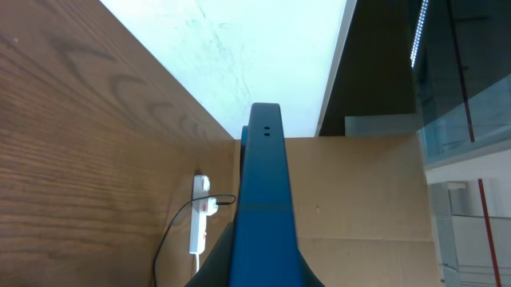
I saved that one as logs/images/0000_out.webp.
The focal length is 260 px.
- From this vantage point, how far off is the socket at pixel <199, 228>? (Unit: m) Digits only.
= 0.686
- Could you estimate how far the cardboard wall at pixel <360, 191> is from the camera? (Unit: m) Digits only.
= 1.008
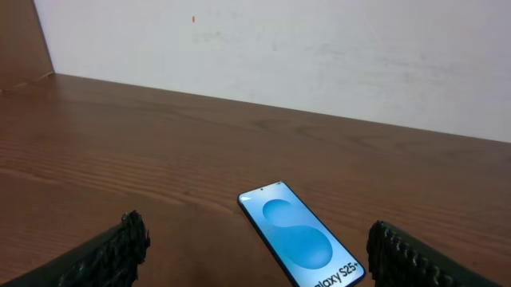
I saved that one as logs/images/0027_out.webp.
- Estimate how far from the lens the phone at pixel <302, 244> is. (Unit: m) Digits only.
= 0.283
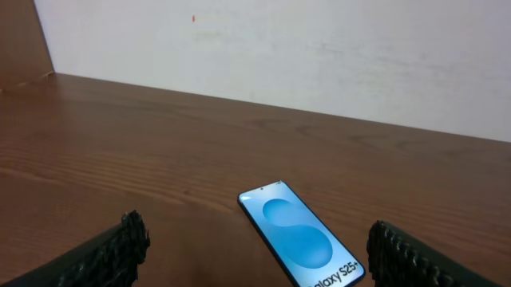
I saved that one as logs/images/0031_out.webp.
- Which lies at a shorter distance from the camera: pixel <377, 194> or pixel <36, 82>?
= pixel <377, 194>
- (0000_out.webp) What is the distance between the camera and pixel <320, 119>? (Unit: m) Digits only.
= 0.904
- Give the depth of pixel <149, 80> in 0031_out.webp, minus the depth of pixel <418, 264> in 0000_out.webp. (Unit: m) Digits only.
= -0.292
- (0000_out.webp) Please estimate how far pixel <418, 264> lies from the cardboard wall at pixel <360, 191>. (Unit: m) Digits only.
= 0.312
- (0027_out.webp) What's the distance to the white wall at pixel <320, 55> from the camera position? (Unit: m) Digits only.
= 0.551
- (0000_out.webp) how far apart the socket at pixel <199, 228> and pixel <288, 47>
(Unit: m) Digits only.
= 0.499
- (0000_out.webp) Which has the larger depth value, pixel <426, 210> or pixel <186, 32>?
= pixel <426, 210>
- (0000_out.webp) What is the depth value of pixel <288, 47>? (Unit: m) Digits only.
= 0.487
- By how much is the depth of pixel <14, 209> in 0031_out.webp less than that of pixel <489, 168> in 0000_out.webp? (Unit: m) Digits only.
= 1.843
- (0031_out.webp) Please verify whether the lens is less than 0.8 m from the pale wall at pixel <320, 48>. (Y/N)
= Y.
